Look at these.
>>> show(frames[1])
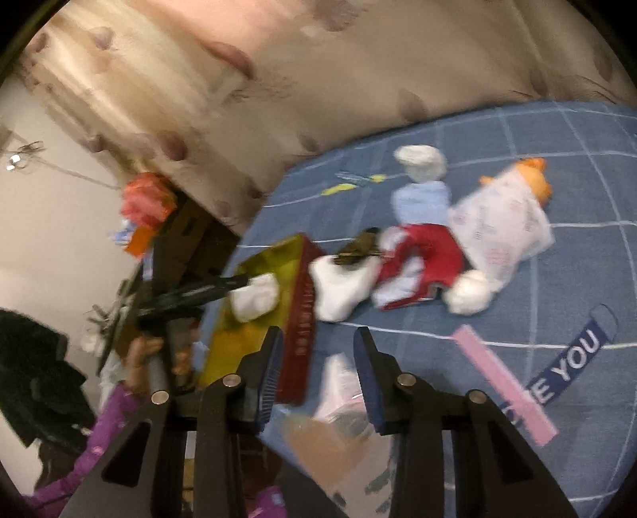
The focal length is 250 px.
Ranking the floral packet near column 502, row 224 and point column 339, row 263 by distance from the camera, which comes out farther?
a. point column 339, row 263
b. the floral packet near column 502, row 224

a

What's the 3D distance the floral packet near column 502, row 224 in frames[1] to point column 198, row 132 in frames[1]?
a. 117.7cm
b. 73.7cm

b

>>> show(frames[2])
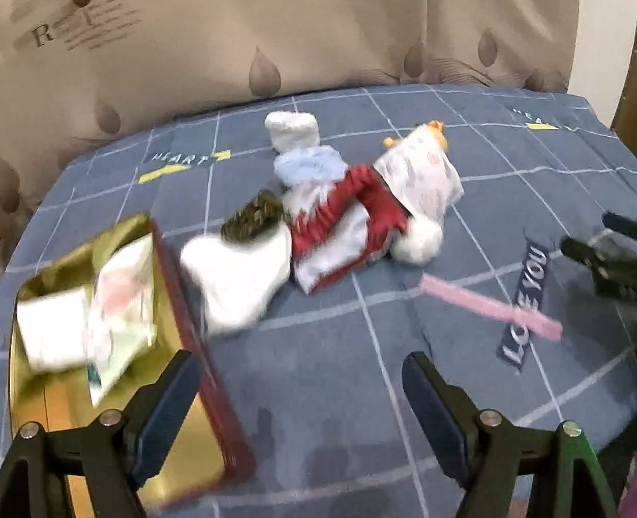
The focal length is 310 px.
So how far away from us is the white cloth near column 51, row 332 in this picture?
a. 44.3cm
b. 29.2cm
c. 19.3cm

c

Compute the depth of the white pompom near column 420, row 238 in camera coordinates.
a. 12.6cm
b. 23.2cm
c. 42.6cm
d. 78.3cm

b

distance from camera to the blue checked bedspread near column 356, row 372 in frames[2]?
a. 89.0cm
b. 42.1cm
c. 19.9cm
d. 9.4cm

c

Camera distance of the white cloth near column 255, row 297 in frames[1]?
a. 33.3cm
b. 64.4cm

a

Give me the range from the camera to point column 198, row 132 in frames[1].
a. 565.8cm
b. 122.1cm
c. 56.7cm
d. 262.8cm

c

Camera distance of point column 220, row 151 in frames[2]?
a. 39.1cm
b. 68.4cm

a

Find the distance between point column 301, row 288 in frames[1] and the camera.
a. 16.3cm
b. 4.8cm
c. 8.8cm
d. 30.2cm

d

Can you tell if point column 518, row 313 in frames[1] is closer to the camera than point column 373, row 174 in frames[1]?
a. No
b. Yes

b

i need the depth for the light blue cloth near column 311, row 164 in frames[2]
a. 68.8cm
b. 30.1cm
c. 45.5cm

b

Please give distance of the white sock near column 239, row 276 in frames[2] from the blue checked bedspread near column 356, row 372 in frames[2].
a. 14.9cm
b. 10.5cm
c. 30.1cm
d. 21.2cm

b

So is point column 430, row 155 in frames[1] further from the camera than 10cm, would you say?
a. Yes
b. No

a

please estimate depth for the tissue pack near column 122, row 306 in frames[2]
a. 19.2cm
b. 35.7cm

a

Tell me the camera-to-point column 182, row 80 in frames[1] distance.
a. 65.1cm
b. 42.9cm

b

